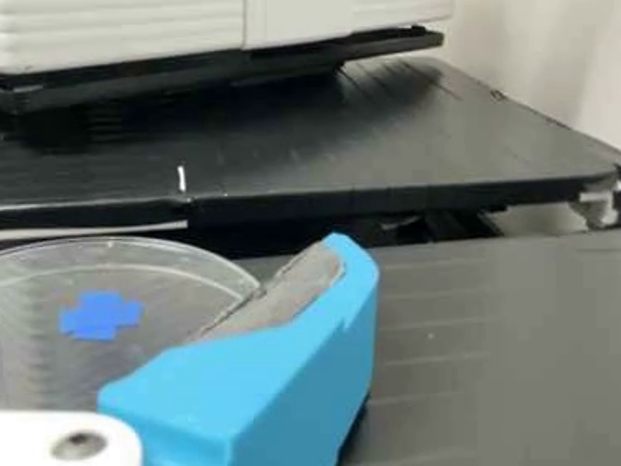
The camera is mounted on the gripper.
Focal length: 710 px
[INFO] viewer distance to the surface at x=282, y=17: 38 cm
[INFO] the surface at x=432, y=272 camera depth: 22 cm
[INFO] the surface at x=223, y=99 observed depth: 41 cm
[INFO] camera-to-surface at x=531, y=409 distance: 16 cm
